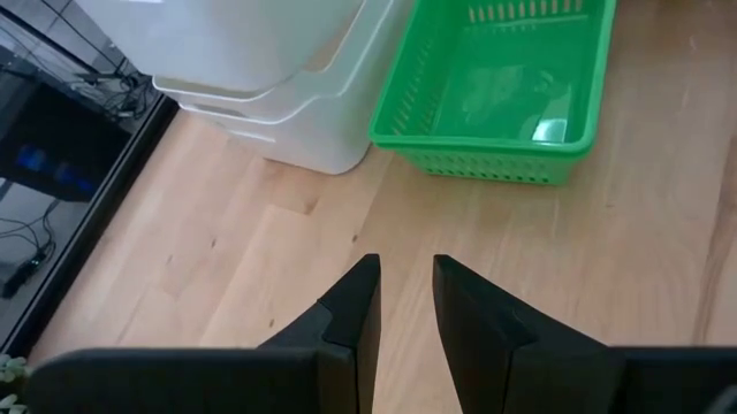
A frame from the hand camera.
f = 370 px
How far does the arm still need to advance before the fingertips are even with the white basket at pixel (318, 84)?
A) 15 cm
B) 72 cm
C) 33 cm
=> A
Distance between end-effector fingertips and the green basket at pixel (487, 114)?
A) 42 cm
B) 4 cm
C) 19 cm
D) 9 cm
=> C
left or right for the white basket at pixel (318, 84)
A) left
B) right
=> A
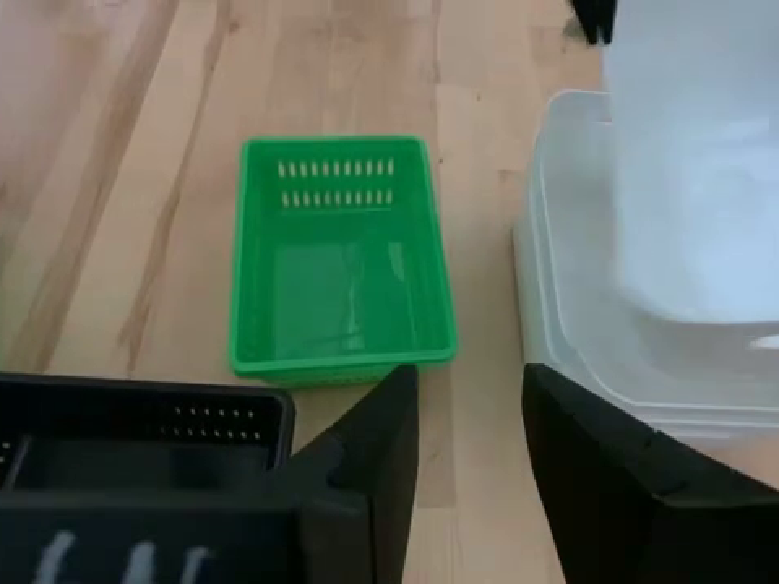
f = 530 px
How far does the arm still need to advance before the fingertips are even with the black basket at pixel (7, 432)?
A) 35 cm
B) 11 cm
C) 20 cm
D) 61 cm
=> B
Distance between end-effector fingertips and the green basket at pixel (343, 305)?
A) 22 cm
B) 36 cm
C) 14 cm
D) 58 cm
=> A
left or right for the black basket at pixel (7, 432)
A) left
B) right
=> A
